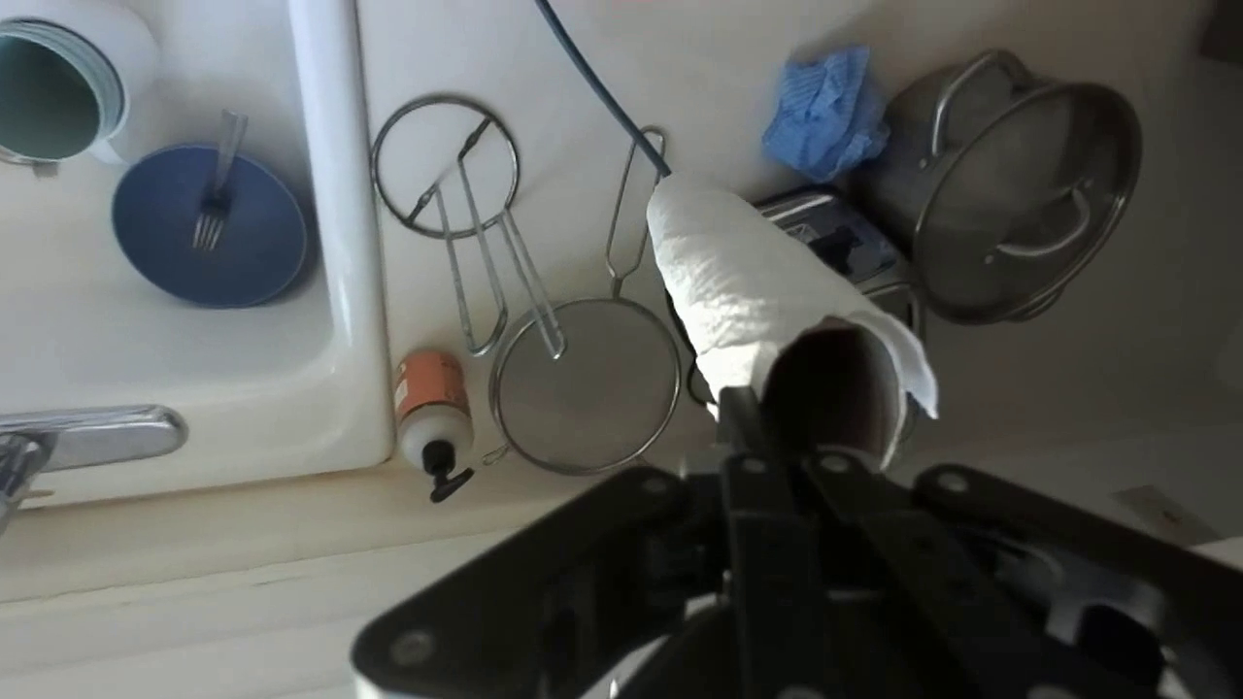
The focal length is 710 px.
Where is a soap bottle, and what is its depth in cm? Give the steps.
Pixel: (434, 397)
Edge pixels: (397, 430), (470, 421)
Size in pixels = sqrt((470 - 397)^2 + (430 - 421)^2) = 74 px
Actual size ≈ 6.4 cm
Depth = focal length * actual size / size in pixels = 710 * 6.4 / 74 = 61.4 cm
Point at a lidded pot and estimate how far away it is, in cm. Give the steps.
Pixel: (1034, 204)
Edge pixels: (886, 113), (1099, 249)
Size in pixels = sqrt((1099 - 886)^2 + (249 - 113)^2) = 253 px
Actual size ≈ 24.6 cm
Depth = focal length * actual size / size in pixels = 710 * 24.6 / 253 = 69.0 cm
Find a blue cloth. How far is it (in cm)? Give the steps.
Pixel: (826, 116)
Edge pixels: (764, 132), (885, 103)
Size in pixels = sqrt((885 - 764)^2 + (132 - 103)^2) = 124 px
Actual size ≈ 11.2 cm
Depth = focal length * actual size / size in pixels = 710 * 11.2 / 124 = 64.1 cm
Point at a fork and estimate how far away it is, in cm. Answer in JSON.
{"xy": [229, 150], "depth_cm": 66.0}
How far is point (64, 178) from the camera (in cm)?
69.9
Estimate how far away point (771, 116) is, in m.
0.686
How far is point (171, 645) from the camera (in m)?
0.624
